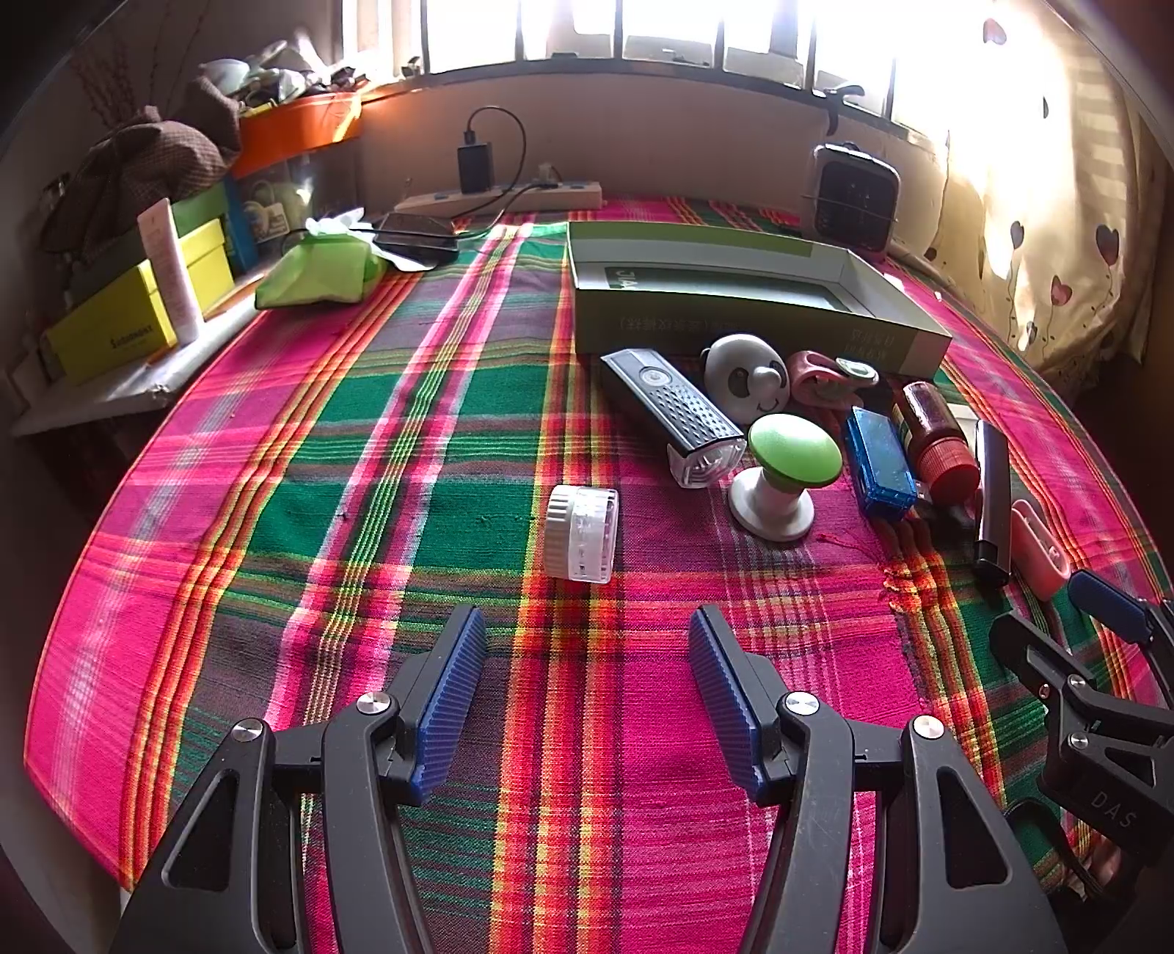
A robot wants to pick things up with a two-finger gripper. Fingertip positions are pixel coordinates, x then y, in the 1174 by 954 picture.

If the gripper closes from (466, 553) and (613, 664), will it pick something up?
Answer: No

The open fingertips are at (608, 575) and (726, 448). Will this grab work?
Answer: No

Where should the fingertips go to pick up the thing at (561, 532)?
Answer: [[514, 545], [649, 565]]

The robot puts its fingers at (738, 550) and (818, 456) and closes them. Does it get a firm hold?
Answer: Yes

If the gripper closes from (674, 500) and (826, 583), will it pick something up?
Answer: No

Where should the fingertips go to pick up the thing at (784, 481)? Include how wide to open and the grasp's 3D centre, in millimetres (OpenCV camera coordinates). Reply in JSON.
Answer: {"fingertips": [[710, 461], [844, 526]], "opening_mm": 55, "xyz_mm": [69, -2, 152]}

